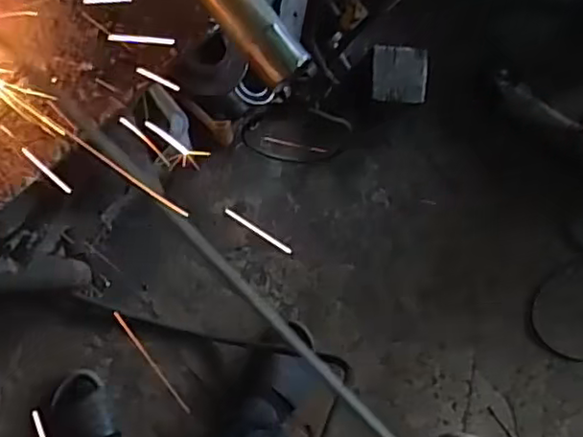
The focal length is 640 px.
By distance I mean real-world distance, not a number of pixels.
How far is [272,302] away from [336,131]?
332 millimetres

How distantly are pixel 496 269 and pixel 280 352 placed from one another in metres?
0.43

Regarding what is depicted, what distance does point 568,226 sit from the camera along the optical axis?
1186mm

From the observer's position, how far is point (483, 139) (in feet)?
3.92

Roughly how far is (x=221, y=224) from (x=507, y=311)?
556 mm

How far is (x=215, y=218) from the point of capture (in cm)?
117.9

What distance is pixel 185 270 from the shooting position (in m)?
1.16

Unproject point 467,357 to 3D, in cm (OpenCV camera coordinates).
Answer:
(33.0, 26.2, 122.2)

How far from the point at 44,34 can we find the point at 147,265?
891 millimetres

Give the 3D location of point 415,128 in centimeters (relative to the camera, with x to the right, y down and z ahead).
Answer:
(23.5, -17.0, 122.9)

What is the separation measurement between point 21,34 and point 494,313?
1.08 metres

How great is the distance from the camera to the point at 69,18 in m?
0.29

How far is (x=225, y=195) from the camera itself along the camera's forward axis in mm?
1179

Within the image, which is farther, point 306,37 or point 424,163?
point 424,163

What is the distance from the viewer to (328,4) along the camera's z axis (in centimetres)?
109.1

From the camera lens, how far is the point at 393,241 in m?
1.23

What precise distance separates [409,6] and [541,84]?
313 mm

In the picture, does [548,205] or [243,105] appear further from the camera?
[548,205]

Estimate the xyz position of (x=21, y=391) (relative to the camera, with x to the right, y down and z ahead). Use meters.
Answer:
(-0.477, 0.306, 1.116)

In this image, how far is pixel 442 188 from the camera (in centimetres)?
122.4
